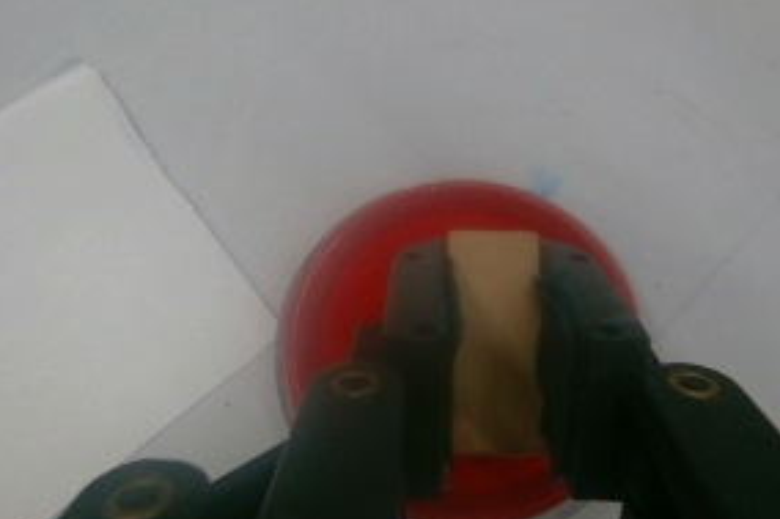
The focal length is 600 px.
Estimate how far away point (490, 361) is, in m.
0.096
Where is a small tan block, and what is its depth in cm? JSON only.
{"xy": [492, 344], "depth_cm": 9.7}
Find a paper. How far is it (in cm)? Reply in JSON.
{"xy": [12, 344], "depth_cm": 13.9}
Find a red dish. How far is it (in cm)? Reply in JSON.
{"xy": [333, 308], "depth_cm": 13.0}
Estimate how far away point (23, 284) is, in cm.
14.6
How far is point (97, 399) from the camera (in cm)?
13.4
